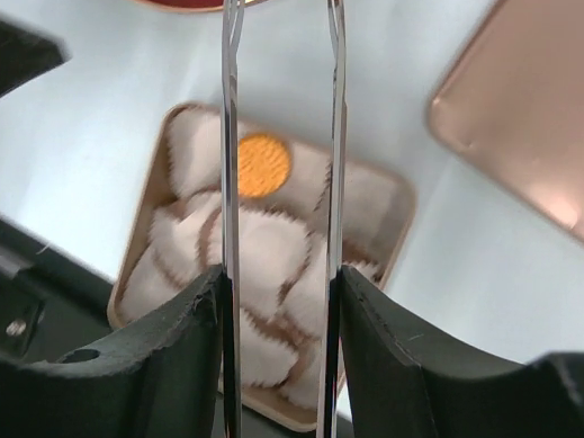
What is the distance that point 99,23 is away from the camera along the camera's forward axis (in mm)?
381

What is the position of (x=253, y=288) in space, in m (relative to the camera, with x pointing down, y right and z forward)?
(0.054, -0.030, 0.342)

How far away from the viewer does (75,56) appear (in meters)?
0.391

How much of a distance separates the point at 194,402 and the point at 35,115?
0.408 meters

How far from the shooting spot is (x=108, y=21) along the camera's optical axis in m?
0.379

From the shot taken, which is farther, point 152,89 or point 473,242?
point 152,89

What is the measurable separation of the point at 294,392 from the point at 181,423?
26.0cm

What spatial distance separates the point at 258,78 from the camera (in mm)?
344

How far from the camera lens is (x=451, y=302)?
0.317 m

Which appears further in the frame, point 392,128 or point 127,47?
point 127,47

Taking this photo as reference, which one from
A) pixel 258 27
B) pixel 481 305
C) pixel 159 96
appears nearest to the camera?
pixel 481 305

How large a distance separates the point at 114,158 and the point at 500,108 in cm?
31.2

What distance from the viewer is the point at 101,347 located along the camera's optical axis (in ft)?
0.261

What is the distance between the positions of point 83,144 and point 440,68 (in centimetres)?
30.8

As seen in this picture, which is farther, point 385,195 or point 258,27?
point 258,27

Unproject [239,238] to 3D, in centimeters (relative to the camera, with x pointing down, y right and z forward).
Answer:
(1.5, -4.1, 34.5)

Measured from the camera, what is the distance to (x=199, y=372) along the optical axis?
10.1cm

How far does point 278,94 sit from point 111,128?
15.7 cm

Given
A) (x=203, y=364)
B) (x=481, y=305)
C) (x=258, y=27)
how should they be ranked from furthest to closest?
(x=258, y=27) > (x=481, y=305) > (x=203, y=364)

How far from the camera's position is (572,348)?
29.6cm

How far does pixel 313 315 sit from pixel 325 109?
153mm

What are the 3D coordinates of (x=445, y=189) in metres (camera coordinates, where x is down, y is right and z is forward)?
(-0.021, 0.108, 0.311)

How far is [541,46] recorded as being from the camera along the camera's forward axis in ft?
0.932
